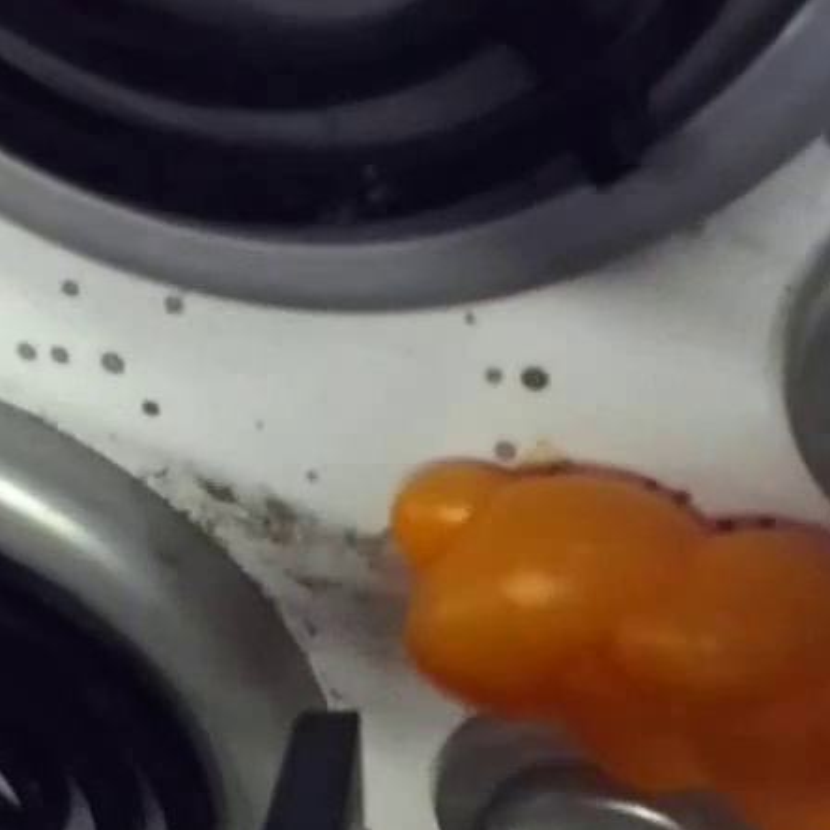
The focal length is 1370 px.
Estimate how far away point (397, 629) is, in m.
0.193
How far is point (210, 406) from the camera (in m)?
0.172
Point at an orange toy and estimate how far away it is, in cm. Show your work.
Pixel: (759, 679)
Endpoints: (643, 788), (741, 527)
Size in pixels = sqrt((741 - 643)**2 + (788 - 527)**2) = 279 px
Actual size ~ 3.4 cm
Depth = focal length * actual size / size in pixels = 1370 * 3.4 / 279 = 16.7 cm
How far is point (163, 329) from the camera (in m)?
0.165
